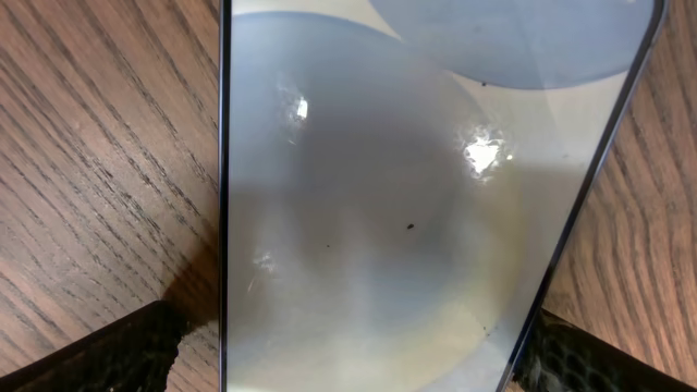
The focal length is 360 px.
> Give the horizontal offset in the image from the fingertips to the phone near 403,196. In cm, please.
Roughly 1.3 centimetres to the right.
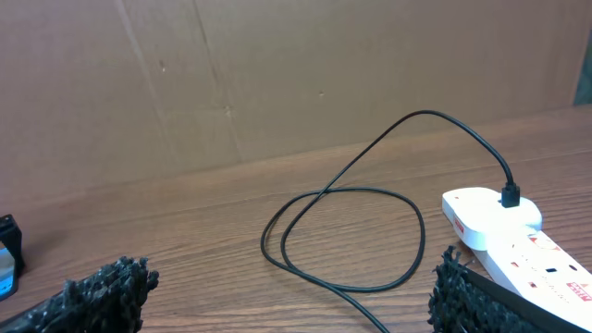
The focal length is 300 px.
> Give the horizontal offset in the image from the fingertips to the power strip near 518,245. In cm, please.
Roughly 20.8 centimetres to the right.
